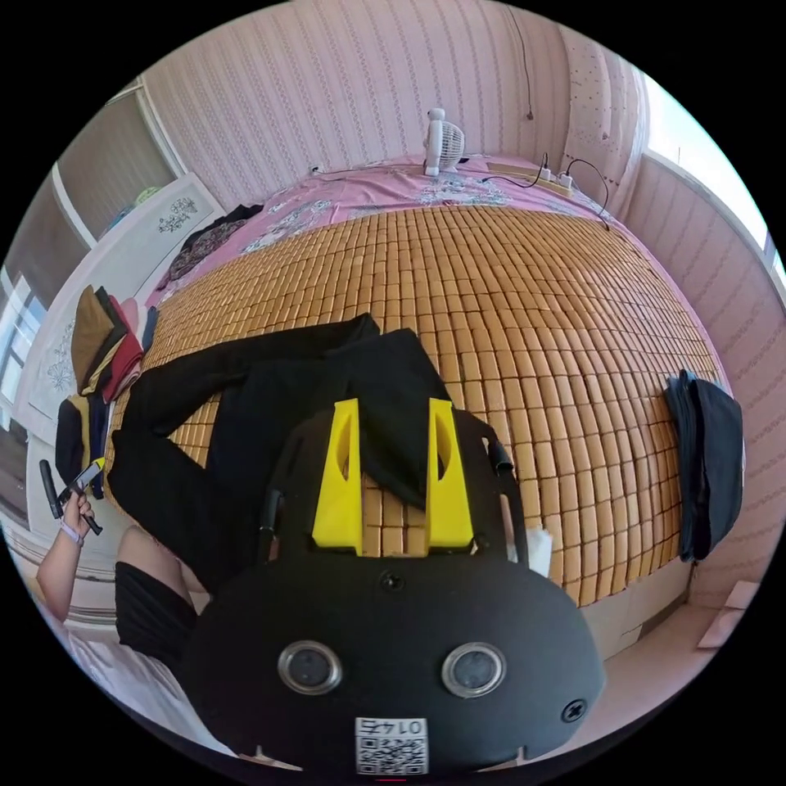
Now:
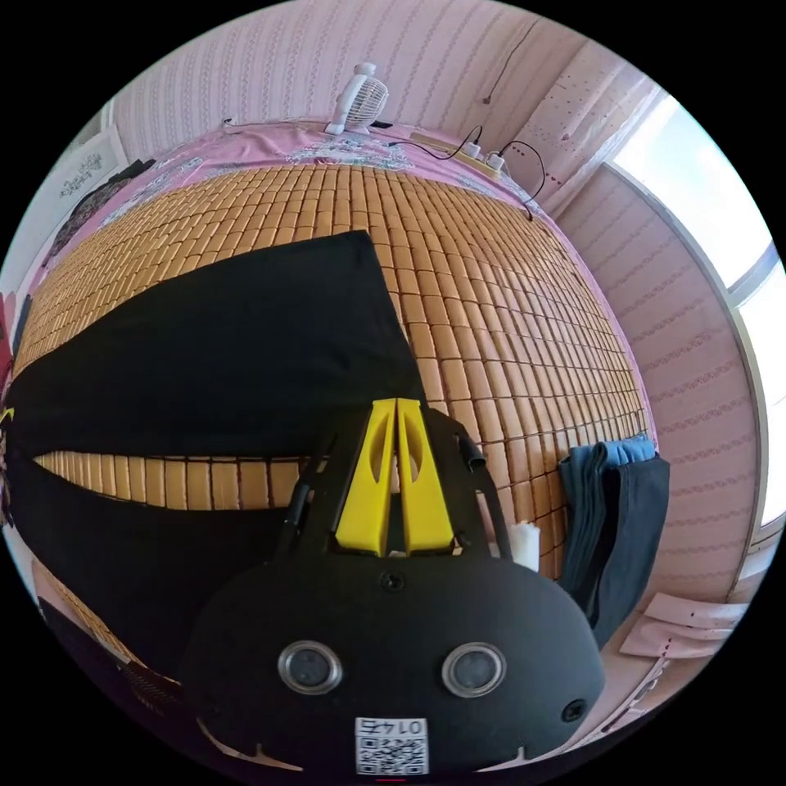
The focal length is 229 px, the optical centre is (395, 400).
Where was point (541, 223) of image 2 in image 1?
[616, 230]
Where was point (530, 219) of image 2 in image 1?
[607, 228]
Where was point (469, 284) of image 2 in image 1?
[588, 287]
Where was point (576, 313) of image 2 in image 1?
[658, 303]
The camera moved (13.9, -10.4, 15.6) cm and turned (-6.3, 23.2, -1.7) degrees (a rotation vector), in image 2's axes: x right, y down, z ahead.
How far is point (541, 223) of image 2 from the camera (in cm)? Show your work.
In image 1: (616, 230)
Lens distortion: too large to triangulate
Depth ≈ 46.2 cm
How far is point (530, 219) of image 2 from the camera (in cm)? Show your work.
In image 1: (607, 228)
Lens distortion: too large to triangulate
Depth ≈ 43.7 cm
